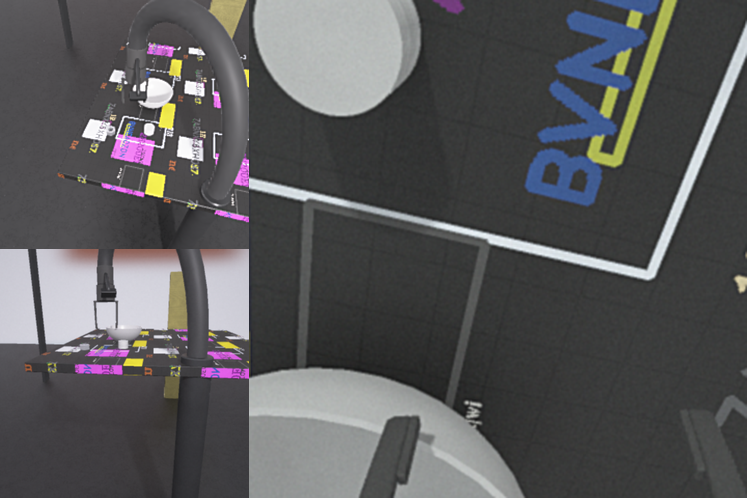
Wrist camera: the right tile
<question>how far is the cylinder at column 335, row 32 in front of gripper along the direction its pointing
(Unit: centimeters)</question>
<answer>About 4.1 centimetres, forward only.</answer>
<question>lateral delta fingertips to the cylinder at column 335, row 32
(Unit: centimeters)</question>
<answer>It's 5.4 centimetres to the left.</answer>
